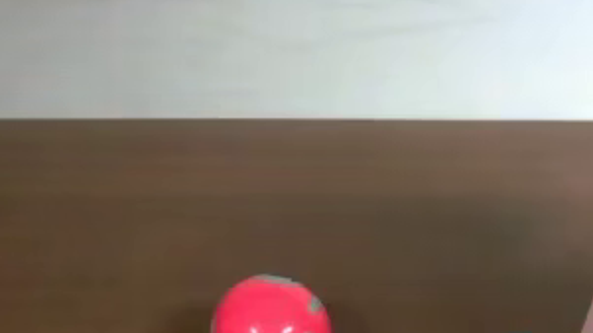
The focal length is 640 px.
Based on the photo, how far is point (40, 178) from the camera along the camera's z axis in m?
0.51

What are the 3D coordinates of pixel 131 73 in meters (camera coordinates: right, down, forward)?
(-0.157, -0.086, 0.605)

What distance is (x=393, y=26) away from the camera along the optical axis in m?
0.59

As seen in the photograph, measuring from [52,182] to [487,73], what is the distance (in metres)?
0.40

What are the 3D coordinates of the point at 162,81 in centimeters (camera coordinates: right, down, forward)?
(-12.8, -7.9, 60.9)

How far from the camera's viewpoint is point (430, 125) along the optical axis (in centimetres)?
62.0

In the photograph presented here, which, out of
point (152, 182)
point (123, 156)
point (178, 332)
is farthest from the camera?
point (123, 156)

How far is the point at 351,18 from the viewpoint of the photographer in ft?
1.93

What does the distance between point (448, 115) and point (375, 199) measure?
180 millimetres

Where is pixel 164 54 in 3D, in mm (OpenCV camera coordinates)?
(-123, -103, 598)

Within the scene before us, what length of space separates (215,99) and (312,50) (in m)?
0.10

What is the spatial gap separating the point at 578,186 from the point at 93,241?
0.37 metres

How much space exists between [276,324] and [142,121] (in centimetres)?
38.0

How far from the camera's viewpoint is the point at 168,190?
1.636ft

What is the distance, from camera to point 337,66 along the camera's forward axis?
1.992 ft

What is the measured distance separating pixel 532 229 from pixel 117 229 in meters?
0.29

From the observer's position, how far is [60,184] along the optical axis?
0.50 metres

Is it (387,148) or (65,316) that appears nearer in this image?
(65,316)

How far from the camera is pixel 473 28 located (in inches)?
23.43

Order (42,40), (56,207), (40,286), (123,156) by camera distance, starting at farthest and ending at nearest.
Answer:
(42,40) → (123,156) → (56,207) → (40,286)

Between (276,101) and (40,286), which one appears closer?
(40,286)

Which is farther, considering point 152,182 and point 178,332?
point 152,182

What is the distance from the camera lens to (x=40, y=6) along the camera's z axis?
57.6 cm
